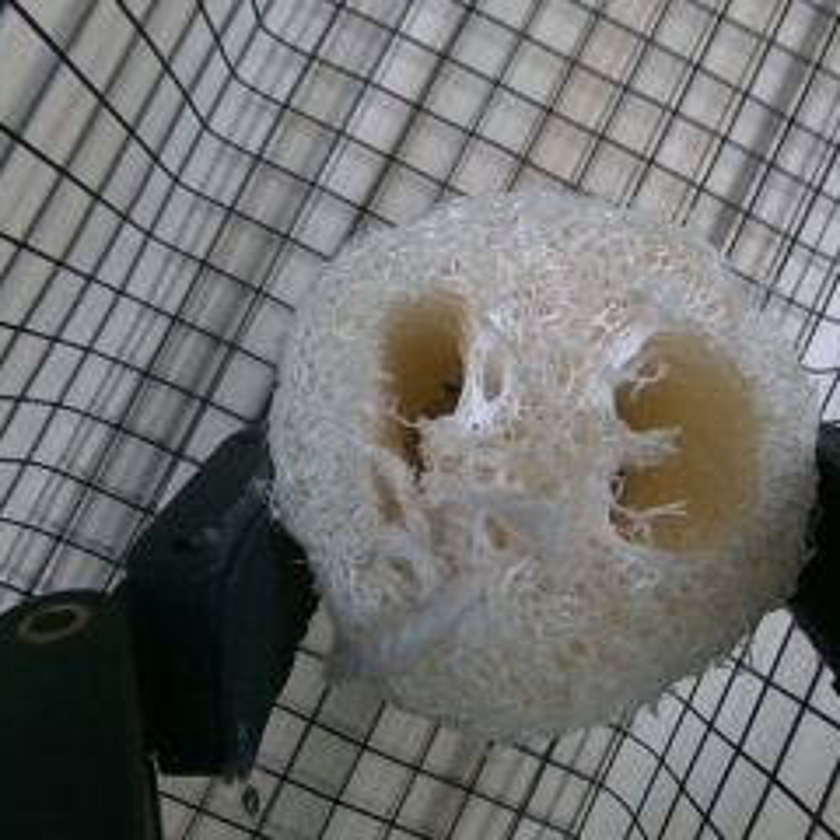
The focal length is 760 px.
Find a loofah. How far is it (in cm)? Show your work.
Position in the image: (544, 411)
Edge pixels: (465, 202), (628, 712)
Apparent span = sqrt((628 - 465)^2 + (712 - 202)^2) = 535 px
Real span ≈ 5.7 cm
Depth = focal length * real span / apparent span = 760 * 5.7 / 535 = 8.1 cm
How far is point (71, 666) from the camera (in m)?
0.059
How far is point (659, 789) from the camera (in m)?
0.170
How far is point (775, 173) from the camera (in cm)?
17.7
